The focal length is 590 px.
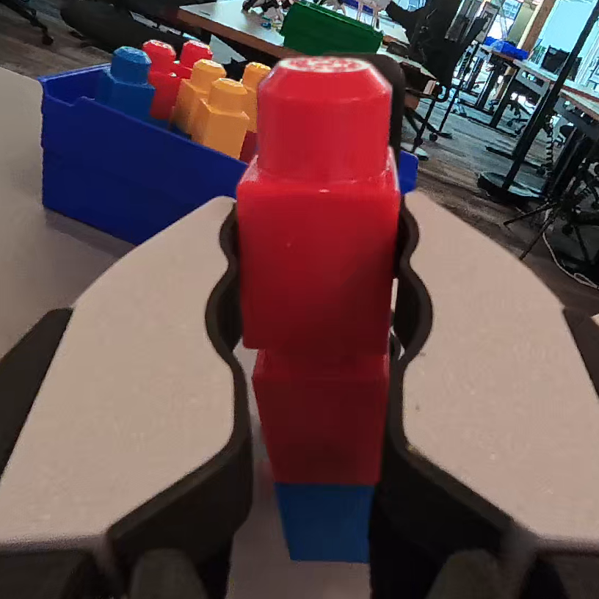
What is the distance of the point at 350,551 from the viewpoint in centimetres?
16.4

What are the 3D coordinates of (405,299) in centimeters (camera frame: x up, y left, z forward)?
(0.1, -1.9, 10.2)

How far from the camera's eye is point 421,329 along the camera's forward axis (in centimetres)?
9.0

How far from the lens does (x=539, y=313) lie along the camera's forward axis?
9.1 cm

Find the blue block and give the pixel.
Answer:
(325, 522)

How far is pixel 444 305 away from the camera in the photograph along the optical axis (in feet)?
0.306

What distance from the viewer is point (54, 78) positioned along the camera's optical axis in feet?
1.388

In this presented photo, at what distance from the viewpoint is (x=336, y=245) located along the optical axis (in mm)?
115

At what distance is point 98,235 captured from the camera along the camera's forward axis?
1.524 ft

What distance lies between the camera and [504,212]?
356.6 centimetres
